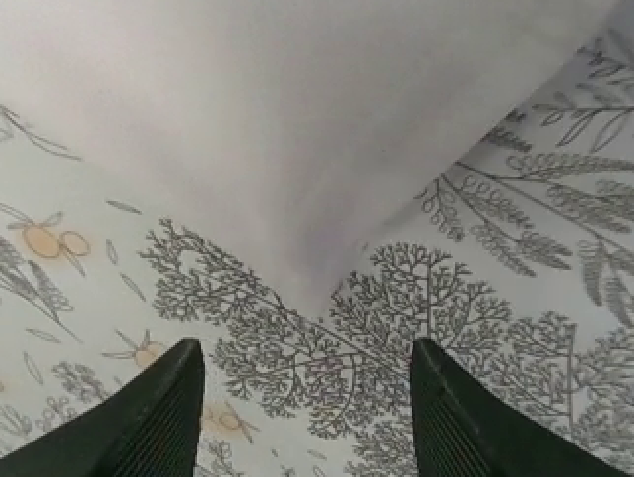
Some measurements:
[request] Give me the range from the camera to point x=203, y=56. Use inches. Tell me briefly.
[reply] Looking through the camera, point x=203, y=56 is about 6.6 in away.
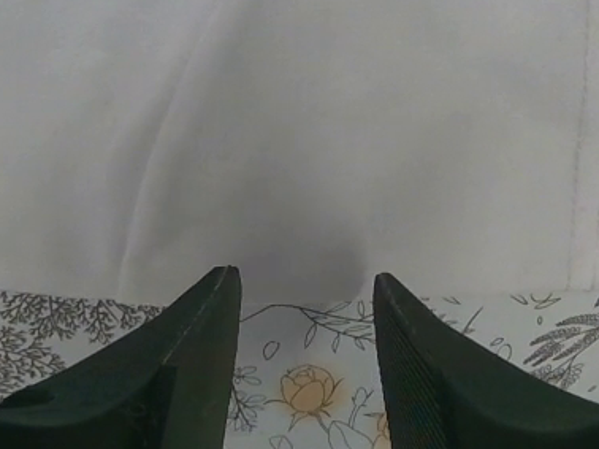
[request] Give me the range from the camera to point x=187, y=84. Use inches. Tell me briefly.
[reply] Looking through the camera, point x=187, y=84 is about 5.3 in away.
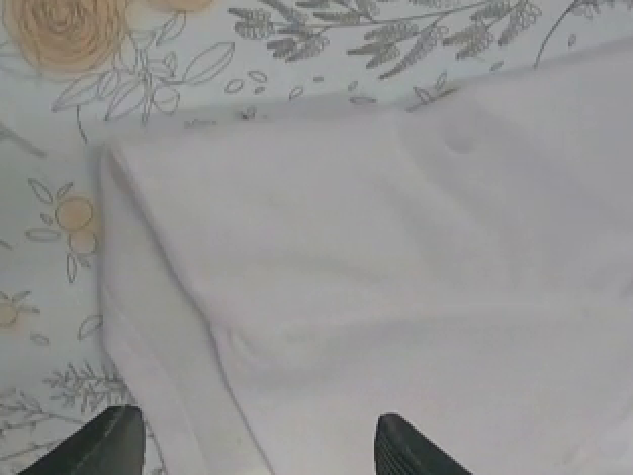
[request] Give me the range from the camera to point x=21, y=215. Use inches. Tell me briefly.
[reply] Looking through the camera, point x=21, y=215 is about 10.4 in away.
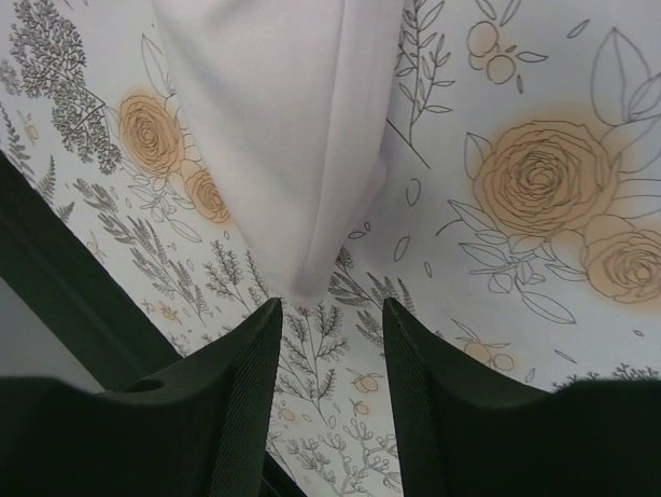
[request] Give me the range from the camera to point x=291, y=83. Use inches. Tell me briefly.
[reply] Looking through the camera, point x=291, y=83 is about 4.7 in away.
